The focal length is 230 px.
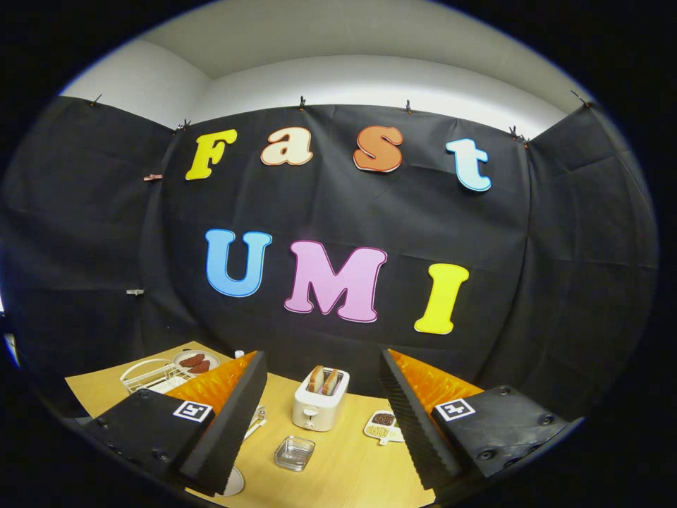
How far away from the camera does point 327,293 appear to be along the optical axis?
2.570 ft

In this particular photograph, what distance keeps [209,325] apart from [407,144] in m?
1.20

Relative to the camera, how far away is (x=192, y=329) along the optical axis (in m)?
0.88

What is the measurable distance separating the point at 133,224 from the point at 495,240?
167.9 centimetres

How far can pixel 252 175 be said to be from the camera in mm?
869

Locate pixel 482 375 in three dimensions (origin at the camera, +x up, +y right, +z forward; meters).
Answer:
(-0.558, 0.605, 0.684)

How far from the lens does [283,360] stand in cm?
78.7

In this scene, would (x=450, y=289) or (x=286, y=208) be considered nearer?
(x=450, y=289)

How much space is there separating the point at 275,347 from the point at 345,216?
0.62m

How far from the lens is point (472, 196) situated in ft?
2.45

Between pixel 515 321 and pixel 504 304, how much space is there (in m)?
0.10

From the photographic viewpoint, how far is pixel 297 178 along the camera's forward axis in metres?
0.84

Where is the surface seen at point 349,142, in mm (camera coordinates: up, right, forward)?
(509, 48, 818)

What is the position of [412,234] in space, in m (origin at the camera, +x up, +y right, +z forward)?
(0.078, 0.256, 0.766)

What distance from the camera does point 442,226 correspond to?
75.5 cm

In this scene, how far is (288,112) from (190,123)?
768mm

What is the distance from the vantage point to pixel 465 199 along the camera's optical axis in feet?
2.46

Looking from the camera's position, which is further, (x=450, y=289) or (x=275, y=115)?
(x=275, y=115)

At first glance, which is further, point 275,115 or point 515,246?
point 275,115

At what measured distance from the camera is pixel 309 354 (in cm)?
77.5

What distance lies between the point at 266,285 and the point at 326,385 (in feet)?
1.55
